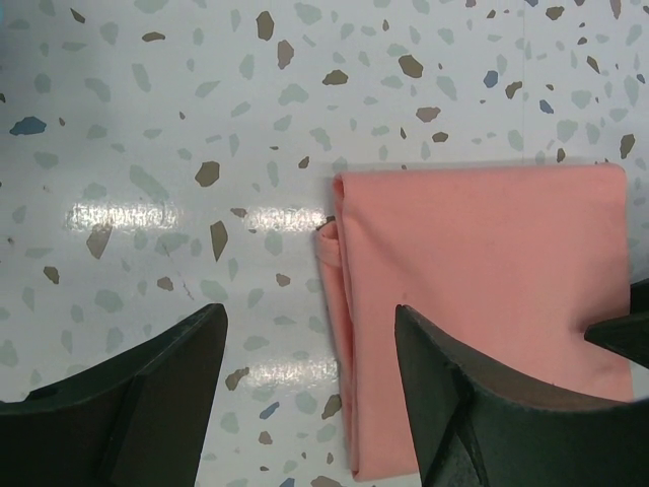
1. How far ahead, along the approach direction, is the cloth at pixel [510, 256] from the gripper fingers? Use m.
0.109 m.
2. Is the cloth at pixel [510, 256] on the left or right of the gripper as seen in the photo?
Right.
